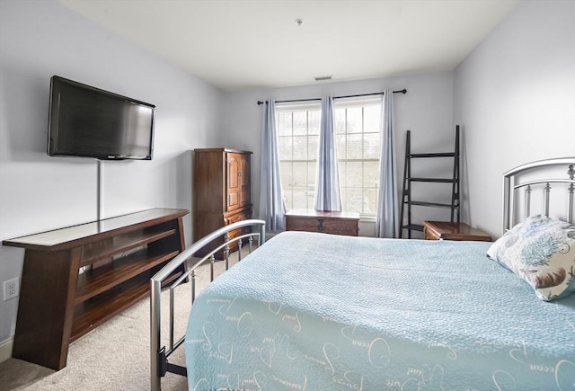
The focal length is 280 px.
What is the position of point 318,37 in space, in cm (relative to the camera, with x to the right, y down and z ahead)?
(31, -160, 282)

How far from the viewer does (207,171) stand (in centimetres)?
380

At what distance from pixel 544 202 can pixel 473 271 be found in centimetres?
101

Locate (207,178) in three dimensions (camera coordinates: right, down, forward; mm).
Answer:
(-1100, -233, 3807)

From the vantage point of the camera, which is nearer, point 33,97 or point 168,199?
point 33,97

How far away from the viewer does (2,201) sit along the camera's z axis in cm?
188

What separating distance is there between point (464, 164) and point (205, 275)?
343cm

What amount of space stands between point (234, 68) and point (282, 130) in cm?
121

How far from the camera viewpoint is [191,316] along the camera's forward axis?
1217mm

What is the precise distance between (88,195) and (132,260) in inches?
28.4

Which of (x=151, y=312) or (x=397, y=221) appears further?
(x=397, y=221)

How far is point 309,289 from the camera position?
126 cm

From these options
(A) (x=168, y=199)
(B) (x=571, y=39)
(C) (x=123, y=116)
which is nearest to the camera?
(B) (x=571, y=39)

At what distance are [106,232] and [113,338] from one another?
79cm

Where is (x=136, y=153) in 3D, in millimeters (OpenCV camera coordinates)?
(-1538, -429, 2828)

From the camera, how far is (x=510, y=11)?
7.75 feet

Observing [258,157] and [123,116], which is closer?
[123,116]

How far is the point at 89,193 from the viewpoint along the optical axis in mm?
2492

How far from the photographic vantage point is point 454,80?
373 cm

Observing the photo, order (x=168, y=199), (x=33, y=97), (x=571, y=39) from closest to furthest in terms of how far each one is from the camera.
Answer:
1. (x=571, y=39)
2. (x=33, y=97)
3. (x=168, y=199)

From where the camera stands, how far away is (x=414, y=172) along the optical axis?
12.9ft

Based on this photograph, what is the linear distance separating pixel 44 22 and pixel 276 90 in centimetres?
288

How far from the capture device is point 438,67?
3.65m
